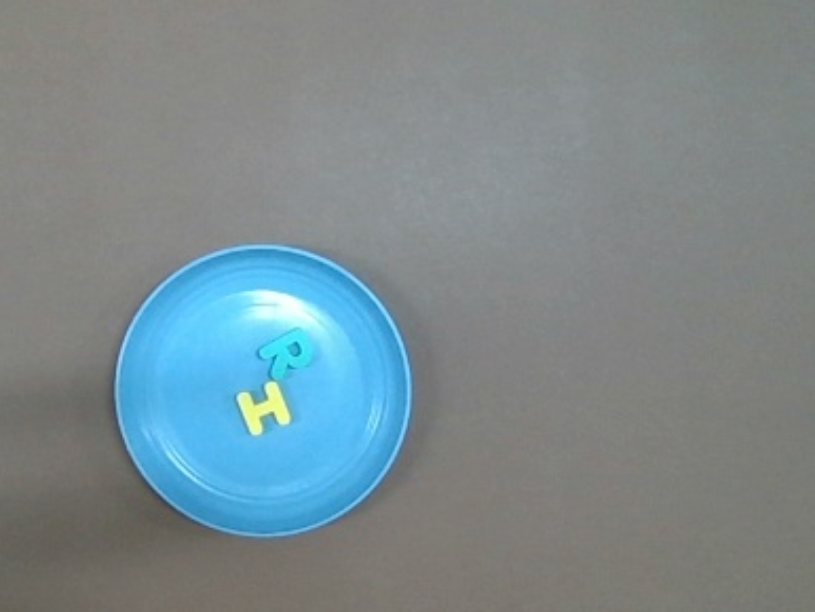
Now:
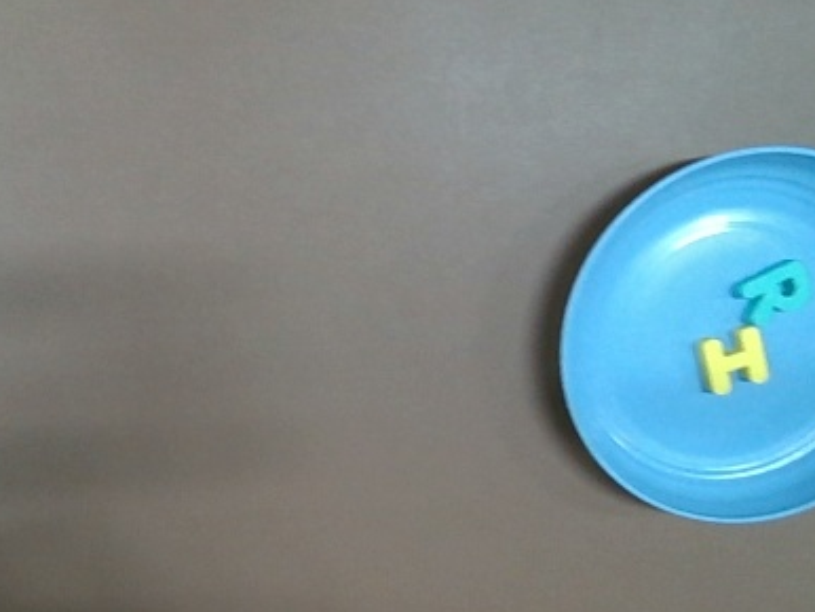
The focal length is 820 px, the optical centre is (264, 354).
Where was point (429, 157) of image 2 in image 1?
[18, 264]
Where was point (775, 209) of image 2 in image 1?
[276, 290]
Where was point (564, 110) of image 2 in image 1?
[113, 225]
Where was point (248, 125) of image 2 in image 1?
out of view
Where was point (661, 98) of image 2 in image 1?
[184, 212]
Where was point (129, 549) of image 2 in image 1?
out of view
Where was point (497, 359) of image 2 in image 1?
[86, 414]
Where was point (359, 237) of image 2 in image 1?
out of view
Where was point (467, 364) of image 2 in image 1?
[64, 419]
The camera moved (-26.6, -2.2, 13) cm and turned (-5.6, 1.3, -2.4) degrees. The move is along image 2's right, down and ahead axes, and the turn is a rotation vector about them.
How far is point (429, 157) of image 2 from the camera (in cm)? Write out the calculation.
Match in image 1: (18, 264)
Lens distortion: small
Corrected for the turn = (18, 264) rotated by (5.6, -1.3, 2.4) degrees = (-1, 170)
Parallax in x = -1 − 429 = -430 px
Pixels from centre = -1 − 264 = -265 px
Depth = (focal length × move right − pixels from centre × move ahead) / parallax = (820 × (-26.6) − (-265) × 13) / (-430) = (-21812 − (-3445)) / (-430) = -18367 / (-430) = 42.7 cm
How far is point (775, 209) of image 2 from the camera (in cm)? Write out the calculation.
Match in image 1: (276, 290)
Lens distortion: small
Corrected for the turn = (276, 290) rotated by (5.6, -1.3, 2.4) degrees = (262, 209)
Parallax in x = 262 − 775 = -513 px
Pixels from centre = 262 − 264 = -2 px
Depth = (focal length × move right − pixels from centre × move ahead) / parallax = (820 × (-26.6) − (-2) × 13) / (-513) = (-21812 − (-26)) / (-513) = -21786 / (-513) = 42.5 cm
